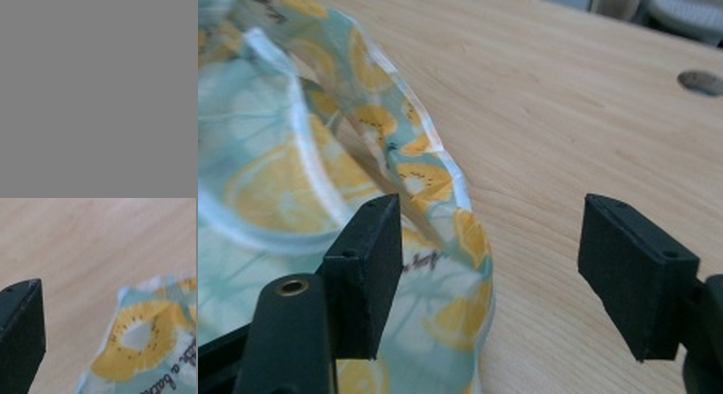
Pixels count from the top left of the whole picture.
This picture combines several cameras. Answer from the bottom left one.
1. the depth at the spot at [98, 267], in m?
0.307 meters.
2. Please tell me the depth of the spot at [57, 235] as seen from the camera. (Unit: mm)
340 millimeters.
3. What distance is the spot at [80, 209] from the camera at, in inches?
13.7 inches.
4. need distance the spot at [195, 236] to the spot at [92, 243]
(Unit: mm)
97 millimeters.
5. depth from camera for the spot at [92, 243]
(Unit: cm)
32.3 centimeters.
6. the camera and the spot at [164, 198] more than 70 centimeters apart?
No.
